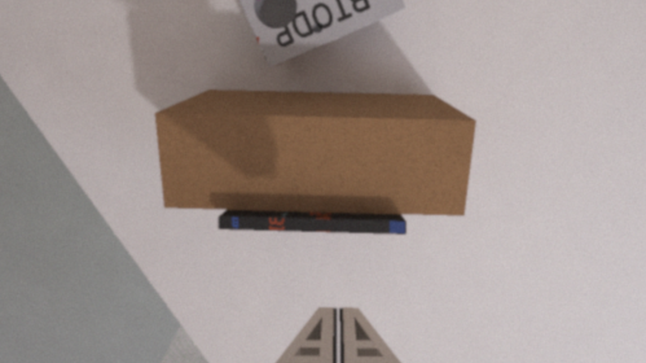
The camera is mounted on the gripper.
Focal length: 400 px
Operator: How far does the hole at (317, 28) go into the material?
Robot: 0.5 centimeters
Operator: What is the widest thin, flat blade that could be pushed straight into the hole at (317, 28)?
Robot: 0.5 centimeters
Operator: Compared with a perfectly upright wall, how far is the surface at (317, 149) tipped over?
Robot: 90 degrees
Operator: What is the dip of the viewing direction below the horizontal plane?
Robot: 69 degrees
